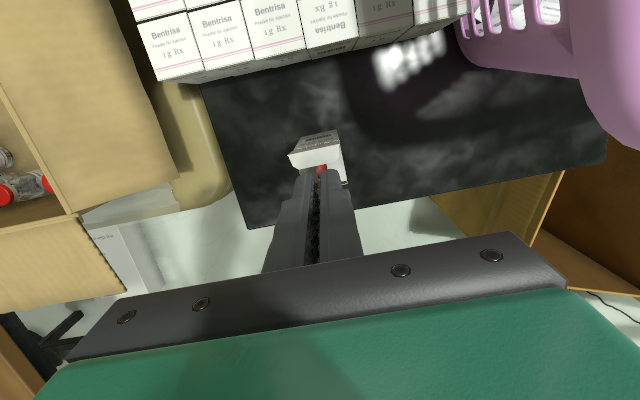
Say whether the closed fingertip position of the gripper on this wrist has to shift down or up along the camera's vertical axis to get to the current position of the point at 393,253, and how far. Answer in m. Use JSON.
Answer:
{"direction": "down", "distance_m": 0.021}

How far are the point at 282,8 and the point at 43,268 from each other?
28.5 centimetres

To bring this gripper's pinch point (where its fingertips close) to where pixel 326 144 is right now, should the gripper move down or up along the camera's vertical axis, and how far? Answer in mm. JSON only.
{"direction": "up", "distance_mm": 32}

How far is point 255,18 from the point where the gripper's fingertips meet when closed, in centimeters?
12.2

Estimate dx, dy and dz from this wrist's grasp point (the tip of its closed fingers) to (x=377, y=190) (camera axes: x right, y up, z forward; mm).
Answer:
(61, 3, 116)

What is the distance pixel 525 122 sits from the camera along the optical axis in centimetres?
27.3

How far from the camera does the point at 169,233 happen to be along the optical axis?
2.762ft

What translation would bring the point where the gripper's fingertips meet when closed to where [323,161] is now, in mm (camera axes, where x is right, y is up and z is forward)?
(2, 18, 2)

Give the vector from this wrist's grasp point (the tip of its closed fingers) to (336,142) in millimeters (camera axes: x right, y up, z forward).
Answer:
(11, 33, 13)

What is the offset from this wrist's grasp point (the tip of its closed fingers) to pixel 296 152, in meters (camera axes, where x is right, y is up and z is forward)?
(-0.016, 0.025, 0.005)

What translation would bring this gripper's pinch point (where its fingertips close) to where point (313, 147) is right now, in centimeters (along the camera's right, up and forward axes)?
(-0.5, 3.0, 1.5)

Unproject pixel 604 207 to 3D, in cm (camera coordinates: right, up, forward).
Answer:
(52.2, -1.4, 52.1)

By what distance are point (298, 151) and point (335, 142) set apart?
2.7cm

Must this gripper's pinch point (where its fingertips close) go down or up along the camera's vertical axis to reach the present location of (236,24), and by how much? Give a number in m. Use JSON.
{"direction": "up", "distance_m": 0.111}

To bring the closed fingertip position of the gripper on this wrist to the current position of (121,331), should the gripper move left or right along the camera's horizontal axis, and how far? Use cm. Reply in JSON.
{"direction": "left", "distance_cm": 4.9}

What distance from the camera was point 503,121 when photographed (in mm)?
274

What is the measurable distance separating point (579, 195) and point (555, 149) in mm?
413

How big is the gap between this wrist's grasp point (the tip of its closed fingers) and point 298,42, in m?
0.10

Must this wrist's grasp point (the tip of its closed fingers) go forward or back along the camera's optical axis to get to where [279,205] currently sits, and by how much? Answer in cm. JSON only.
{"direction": "forward", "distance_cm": 12.5}

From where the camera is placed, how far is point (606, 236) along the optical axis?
511 mm
